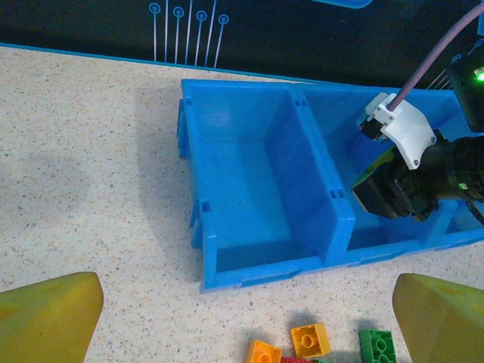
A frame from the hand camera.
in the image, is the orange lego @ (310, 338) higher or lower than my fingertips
lower
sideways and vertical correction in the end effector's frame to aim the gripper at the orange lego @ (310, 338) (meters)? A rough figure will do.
0.07 meters to the right / 0.24 meters down
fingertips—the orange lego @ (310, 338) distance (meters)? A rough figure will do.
0.29 meters
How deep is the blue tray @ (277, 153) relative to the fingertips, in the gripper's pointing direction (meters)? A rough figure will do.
0.34 meters
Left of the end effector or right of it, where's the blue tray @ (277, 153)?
right
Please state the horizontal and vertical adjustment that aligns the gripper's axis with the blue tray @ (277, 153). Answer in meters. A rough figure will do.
0.05 meters to the right / 0.09 meters down
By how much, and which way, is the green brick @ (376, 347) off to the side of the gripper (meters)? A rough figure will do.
0.15 meters to the right
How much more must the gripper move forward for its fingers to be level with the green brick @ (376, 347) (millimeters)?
152 millimeters
